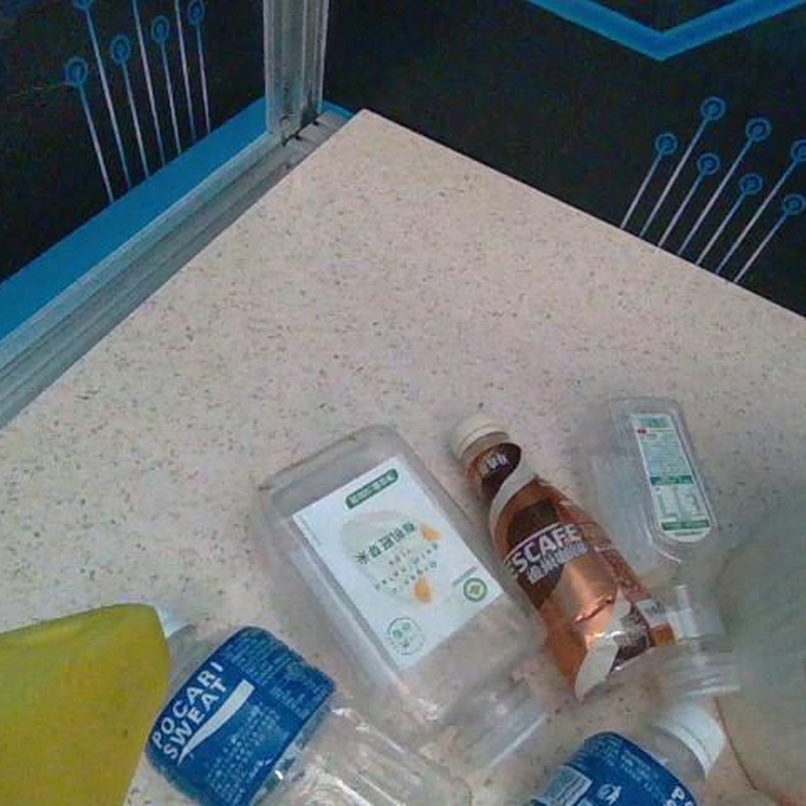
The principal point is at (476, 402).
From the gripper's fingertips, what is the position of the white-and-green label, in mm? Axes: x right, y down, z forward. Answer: (-43, 40, 208)
